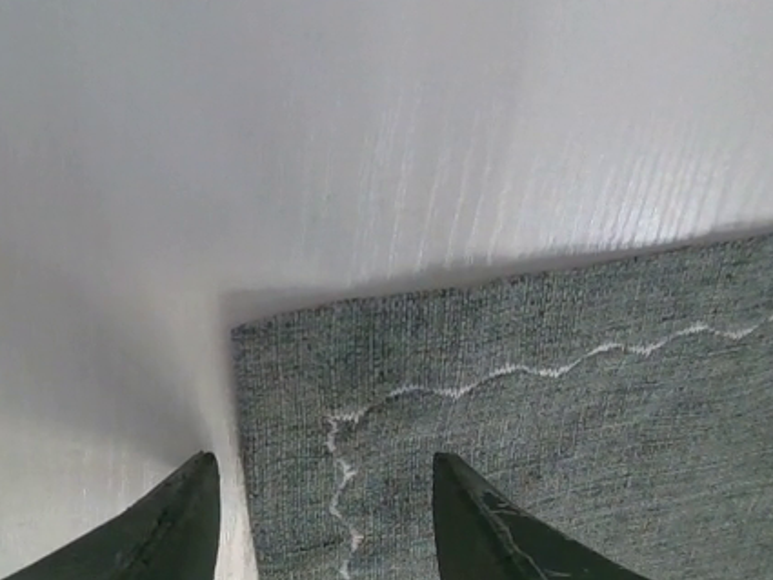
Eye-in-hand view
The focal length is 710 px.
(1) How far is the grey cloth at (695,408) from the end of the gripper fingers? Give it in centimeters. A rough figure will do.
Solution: 10 cm
